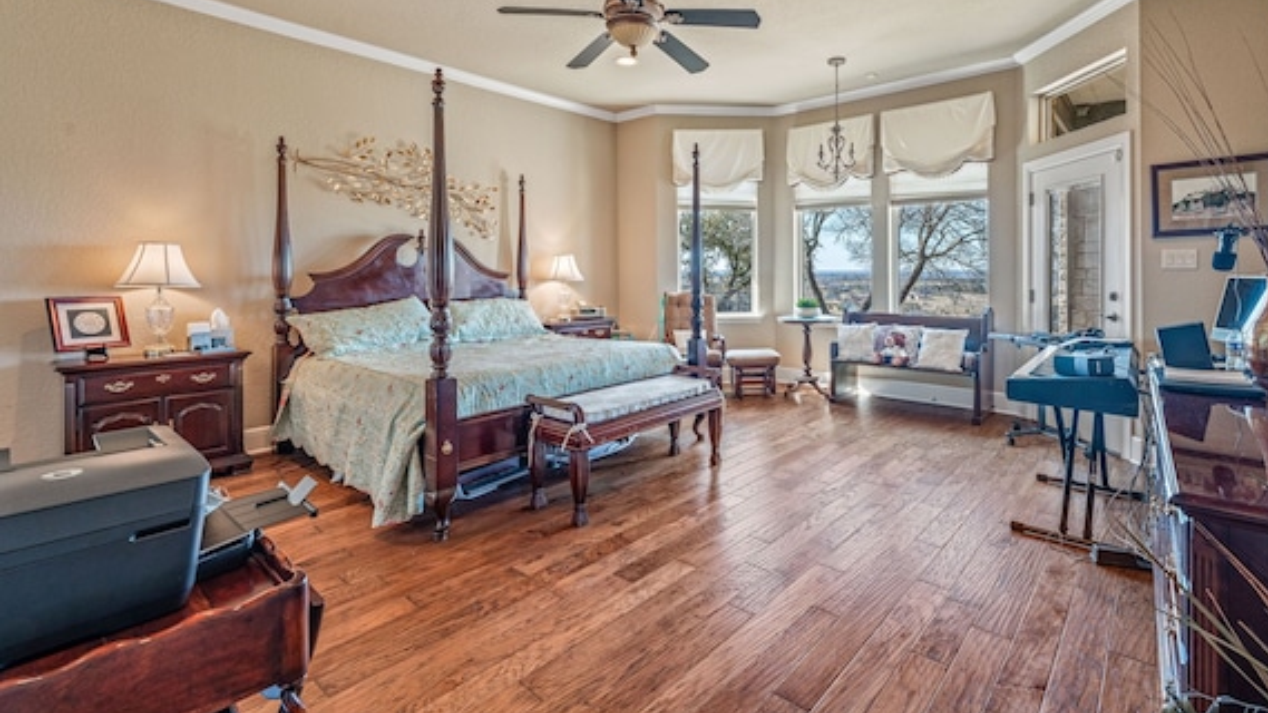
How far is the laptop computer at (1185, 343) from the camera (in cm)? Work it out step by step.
Edges: (1158, 346), (1211, 346)
Actual size ≈ 21.0 cm
Size in pixels = 1211 − 1158 = 53 px
Focal length ≈ 600 px
Distance from the camera = focal length × actual size / size in pixels = 600 × 21.0 / 53 = 237.7 cm
